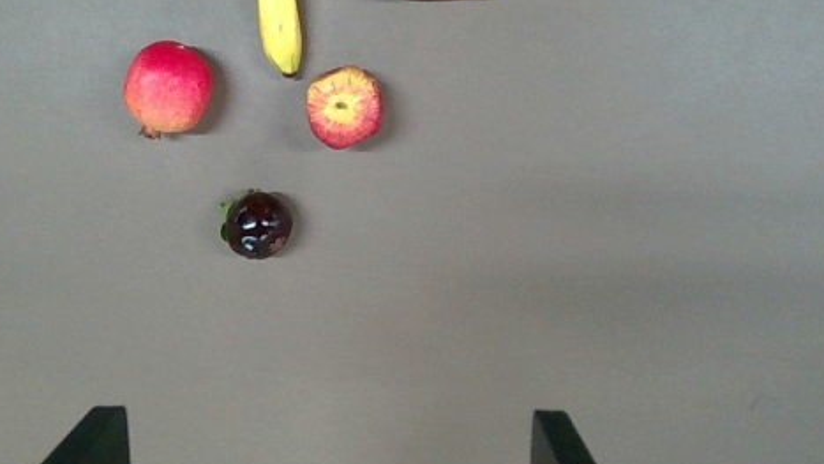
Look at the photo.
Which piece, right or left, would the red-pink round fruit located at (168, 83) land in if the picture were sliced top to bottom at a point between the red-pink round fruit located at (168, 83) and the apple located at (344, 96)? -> left
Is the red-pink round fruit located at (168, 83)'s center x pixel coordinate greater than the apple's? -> no
